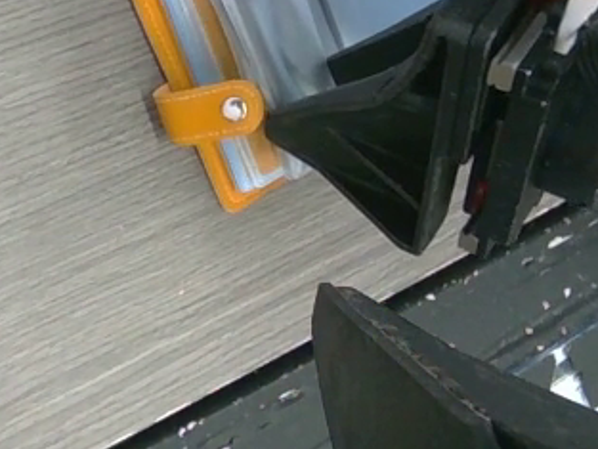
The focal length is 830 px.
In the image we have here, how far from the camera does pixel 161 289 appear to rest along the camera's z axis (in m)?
0.340

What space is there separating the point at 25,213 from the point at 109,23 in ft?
0.269

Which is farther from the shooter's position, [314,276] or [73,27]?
[314,276]

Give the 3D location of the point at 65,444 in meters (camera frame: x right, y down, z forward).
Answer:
(-0.093, 0.088, 0.321)

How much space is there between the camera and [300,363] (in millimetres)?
385

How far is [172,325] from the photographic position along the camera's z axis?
0.345 meters

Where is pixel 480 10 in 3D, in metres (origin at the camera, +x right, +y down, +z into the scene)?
(0.047, -0.057, 0.230)

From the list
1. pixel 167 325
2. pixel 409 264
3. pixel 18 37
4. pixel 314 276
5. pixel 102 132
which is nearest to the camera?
pixel 18 37

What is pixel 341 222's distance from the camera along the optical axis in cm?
39.0

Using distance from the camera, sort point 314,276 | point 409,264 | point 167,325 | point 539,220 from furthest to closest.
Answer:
point 539,220, point 409,264, point 314,276, point 167,325

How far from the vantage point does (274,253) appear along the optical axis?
14.59 inches

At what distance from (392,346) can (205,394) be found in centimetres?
25.6

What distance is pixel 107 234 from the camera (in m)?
0.324

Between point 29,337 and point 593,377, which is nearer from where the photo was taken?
point 29,337

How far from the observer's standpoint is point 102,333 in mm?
326

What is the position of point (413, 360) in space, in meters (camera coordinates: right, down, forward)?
(0.013, 0.017, 0.107)

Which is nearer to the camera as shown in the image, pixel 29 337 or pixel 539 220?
pixel 29 337

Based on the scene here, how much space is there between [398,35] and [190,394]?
0.168 metres

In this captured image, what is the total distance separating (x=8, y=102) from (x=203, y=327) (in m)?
0.126

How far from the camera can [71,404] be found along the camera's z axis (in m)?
0.321

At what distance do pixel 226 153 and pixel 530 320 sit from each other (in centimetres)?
20.7

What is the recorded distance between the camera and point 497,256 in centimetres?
45.1

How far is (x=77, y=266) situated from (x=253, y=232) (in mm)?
82
